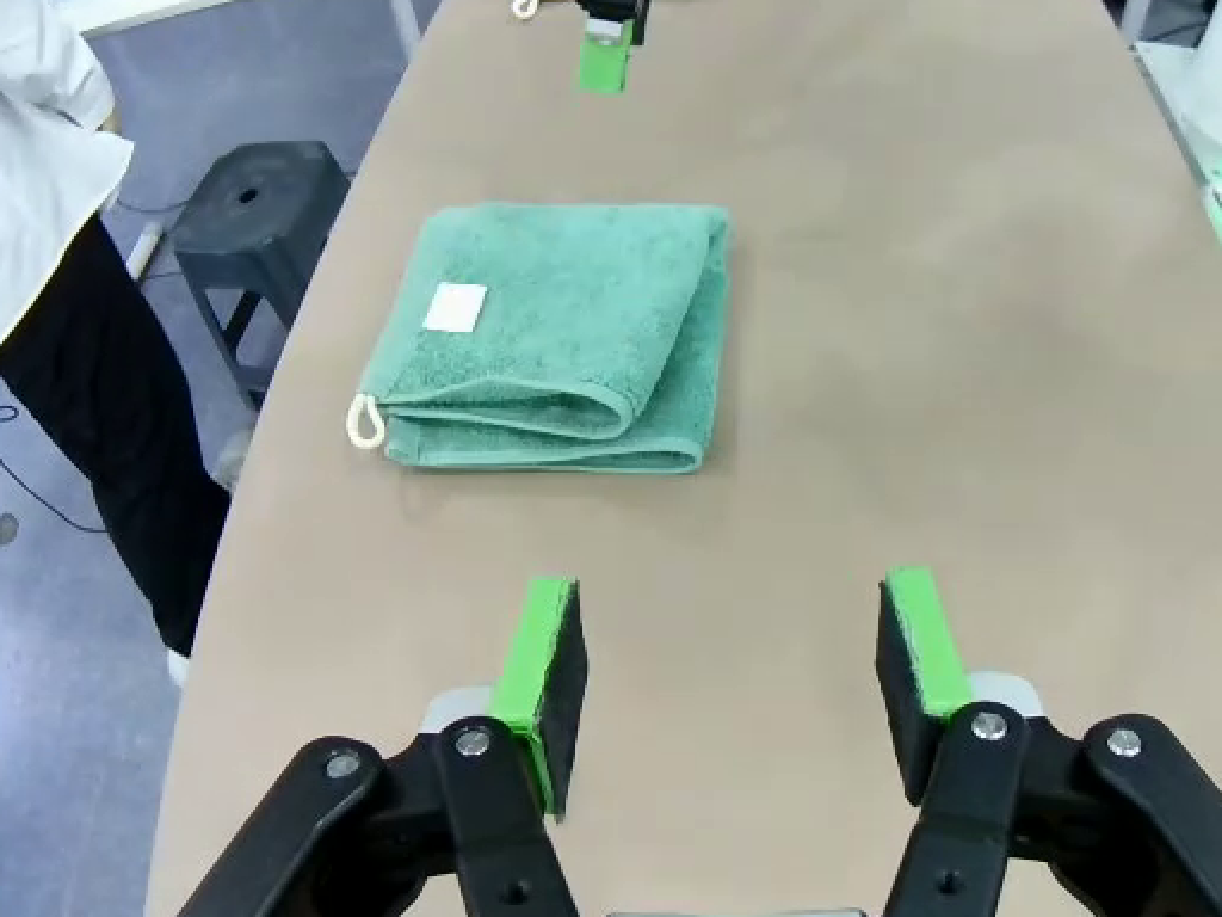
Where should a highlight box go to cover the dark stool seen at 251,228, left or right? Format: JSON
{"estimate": "left"}
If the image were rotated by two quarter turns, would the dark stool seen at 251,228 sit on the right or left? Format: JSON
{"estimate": "right"}
